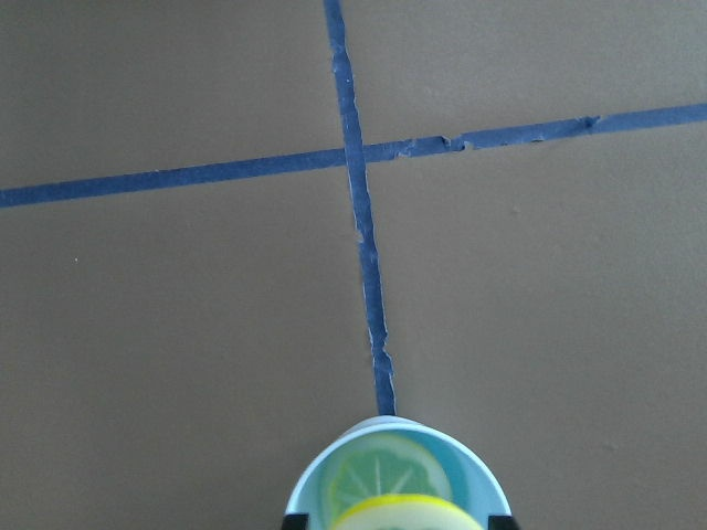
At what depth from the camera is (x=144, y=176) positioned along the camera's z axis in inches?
10.69

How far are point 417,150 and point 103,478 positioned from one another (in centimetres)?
23.0

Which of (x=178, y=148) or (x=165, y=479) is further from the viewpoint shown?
(x=178, y=148)

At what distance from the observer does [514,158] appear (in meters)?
0.272

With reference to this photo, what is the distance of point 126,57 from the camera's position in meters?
0.281

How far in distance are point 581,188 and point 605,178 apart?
0.014m

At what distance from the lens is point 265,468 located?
252 millimetres

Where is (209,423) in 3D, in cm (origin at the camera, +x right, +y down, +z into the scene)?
(-7.3, 8.0, 25.5)

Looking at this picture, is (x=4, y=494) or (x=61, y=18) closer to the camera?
(x=4, y=494)

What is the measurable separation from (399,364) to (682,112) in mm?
205

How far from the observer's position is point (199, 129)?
275mm

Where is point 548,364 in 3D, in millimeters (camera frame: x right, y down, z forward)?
(98, 51, 258)

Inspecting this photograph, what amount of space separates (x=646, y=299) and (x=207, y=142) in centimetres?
24.4

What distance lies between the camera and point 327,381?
257 mm

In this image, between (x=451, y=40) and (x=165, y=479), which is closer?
(x=165, y=479)

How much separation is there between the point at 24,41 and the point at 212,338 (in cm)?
19.8

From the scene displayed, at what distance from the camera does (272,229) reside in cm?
26.8

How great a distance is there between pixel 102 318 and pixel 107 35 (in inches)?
6.16

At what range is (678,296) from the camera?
0.262 m

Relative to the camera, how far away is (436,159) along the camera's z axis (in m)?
0.273

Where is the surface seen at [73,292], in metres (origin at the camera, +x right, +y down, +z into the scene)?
(-0.146, 0.015, 0.264)
